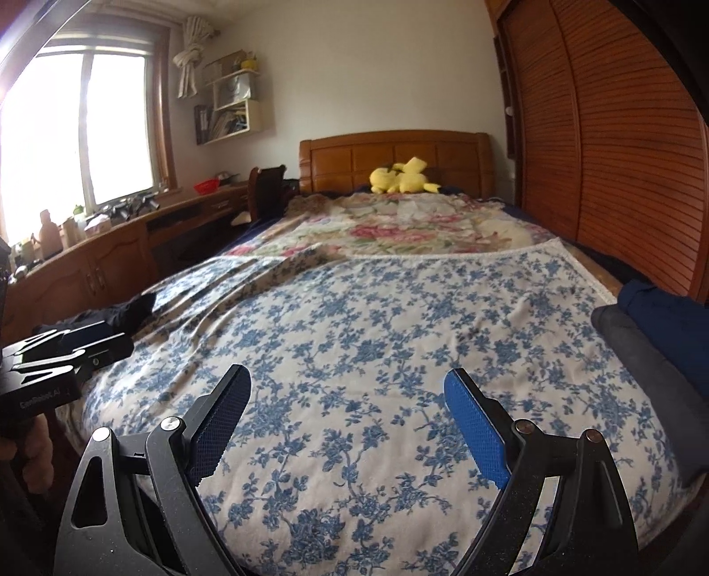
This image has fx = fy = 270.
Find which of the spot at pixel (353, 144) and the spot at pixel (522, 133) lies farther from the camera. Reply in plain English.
The spot at pixel (353, 144), I'd say.

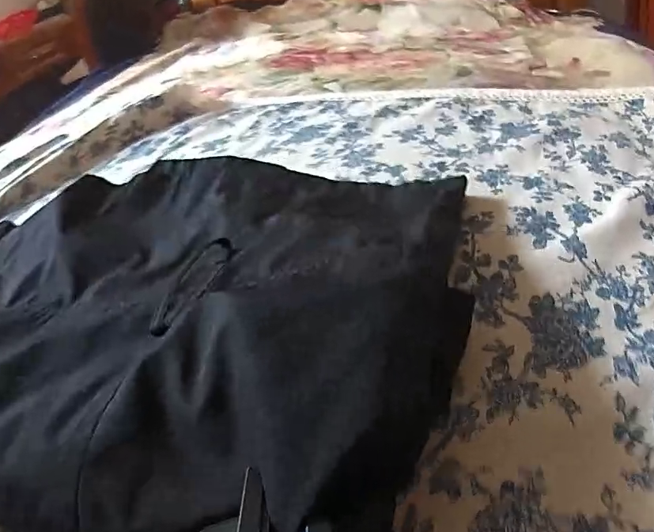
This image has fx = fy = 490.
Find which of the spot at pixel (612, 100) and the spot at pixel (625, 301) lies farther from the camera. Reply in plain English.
The spot at pixel (612, 100), I'd say.

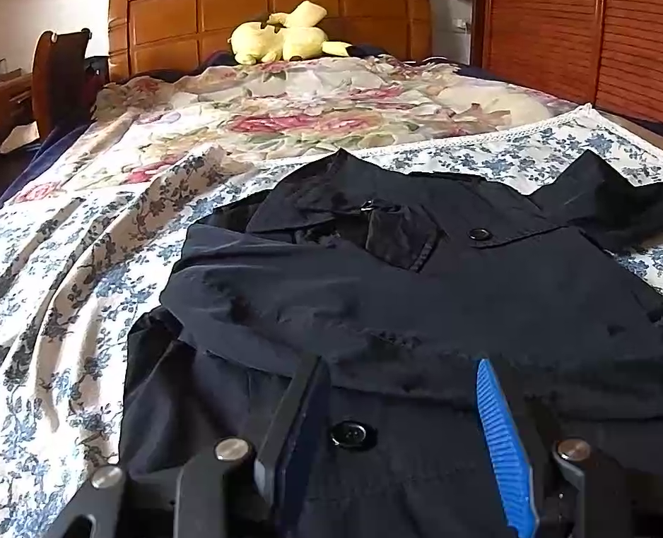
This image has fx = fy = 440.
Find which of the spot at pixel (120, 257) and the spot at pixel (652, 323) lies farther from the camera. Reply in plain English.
The spot at pixel (120, 257), I'd say.

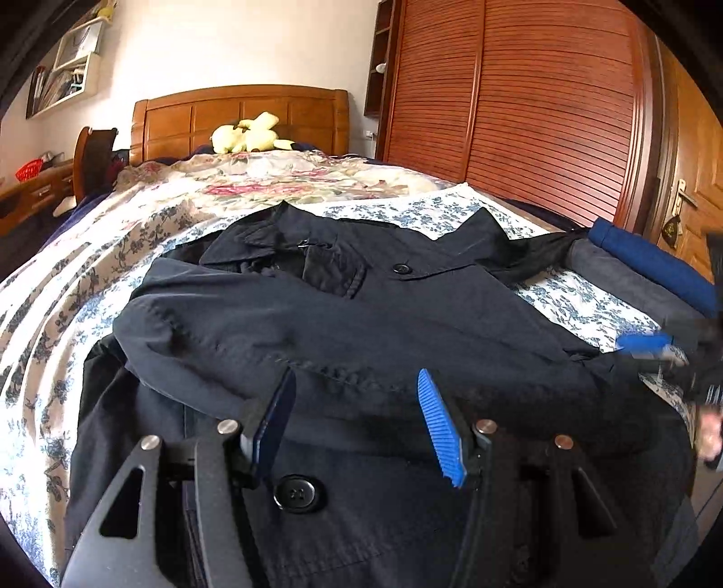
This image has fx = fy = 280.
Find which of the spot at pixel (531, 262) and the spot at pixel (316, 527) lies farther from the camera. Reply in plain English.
The spot at pixel (531, 262), I'd say.

